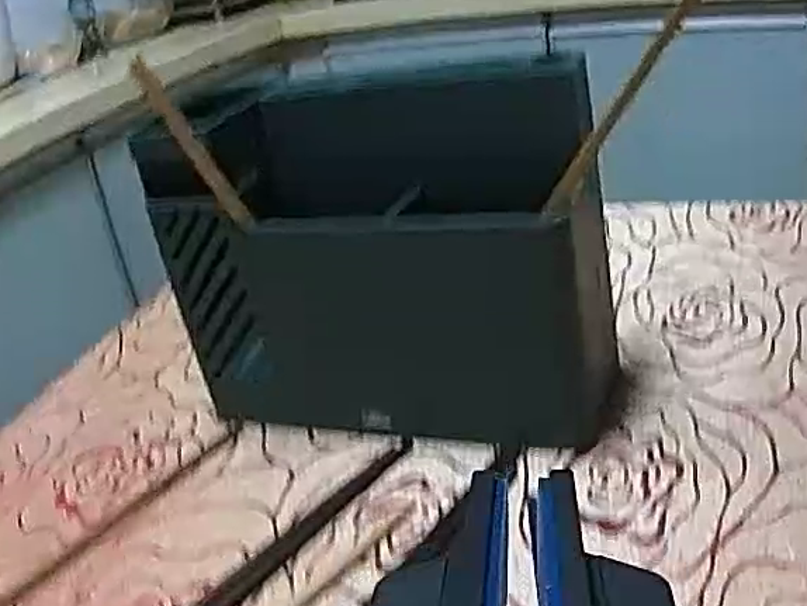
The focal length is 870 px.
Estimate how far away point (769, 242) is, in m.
0.556
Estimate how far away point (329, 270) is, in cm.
37.4
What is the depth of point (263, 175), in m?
0.405
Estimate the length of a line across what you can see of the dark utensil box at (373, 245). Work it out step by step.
Actual size ≈ 16.5 cm
Edges: (358, 78), (391, 430)
Size in pixels = √((391 - 358)² + (430 - 78)²) = 354 px
